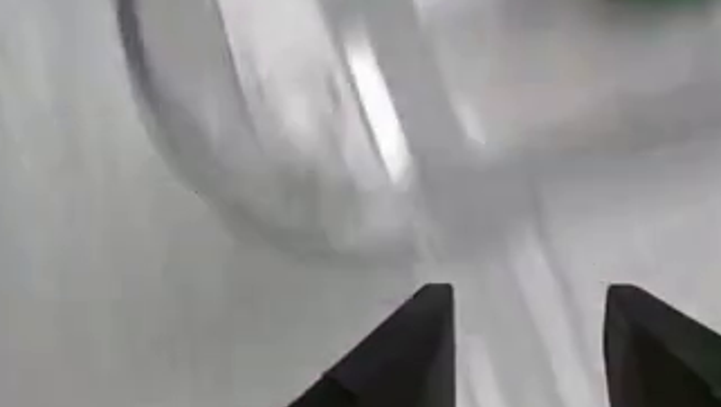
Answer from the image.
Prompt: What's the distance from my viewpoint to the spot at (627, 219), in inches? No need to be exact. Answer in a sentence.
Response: Relative to the camera, the spot at (627, 219) sits at a depth of 8 inches.

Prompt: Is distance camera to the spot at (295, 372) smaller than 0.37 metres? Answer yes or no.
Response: Yes.

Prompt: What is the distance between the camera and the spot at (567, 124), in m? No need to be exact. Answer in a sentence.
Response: The range from the camera to the spot at (567, 124) is 0.21 metres.

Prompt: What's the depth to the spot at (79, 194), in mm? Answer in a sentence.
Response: The estimated depth of the spot at (79, 194) from the camera is 196 millimetres.

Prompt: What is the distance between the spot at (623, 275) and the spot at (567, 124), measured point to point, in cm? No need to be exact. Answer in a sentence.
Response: In the real scene, the spot at (623, 275) and the spot at (567, 124) are separated by 5 centimetres, point to point.

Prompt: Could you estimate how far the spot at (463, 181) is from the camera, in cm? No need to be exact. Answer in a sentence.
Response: The distance between the lens and the spot at (463, 181) is 21 centimetres.

